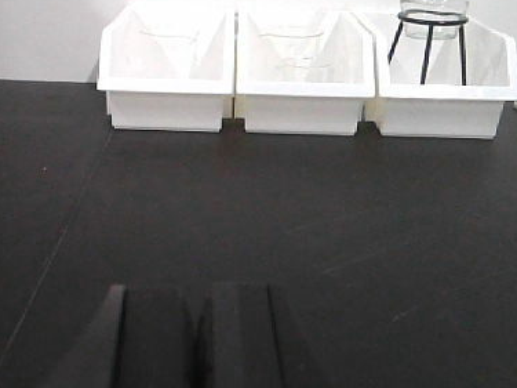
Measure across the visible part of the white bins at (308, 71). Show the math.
Real size ≈ 15.0 cm
Edge pixels: (237, 71), (374, 71)
Size in the image = 374 - 237 = 137 px
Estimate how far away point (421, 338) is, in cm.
43.2
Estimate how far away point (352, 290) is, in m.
0.482
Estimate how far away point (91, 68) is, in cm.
97.1
